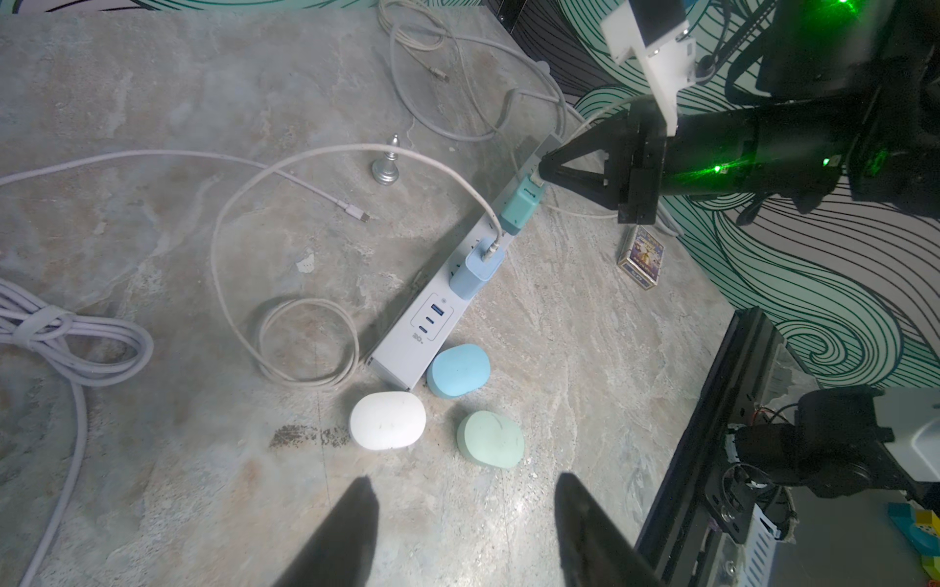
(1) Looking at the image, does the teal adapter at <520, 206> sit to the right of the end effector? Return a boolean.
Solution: True
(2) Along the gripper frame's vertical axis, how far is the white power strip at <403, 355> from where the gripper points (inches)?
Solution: Down by 2.9 inches.
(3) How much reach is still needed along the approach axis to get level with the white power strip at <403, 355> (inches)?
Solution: 6.4 inches.
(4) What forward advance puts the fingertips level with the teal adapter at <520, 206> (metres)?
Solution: 0.269 metres.
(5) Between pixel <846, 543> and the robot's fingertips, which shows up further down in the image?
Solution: Pixel <846, 543>.
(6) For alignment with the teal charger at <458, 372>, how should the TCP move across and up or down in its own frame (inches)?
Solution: Left by 0.2 inches; down by 3.9 inches.
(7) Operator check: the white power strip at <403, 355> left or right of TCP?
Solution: Left.
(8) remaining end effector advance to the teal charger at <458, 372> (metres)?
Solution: 0.173 metres.
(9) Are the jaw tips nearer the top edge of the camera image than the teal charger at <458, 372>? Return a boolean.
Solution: False.
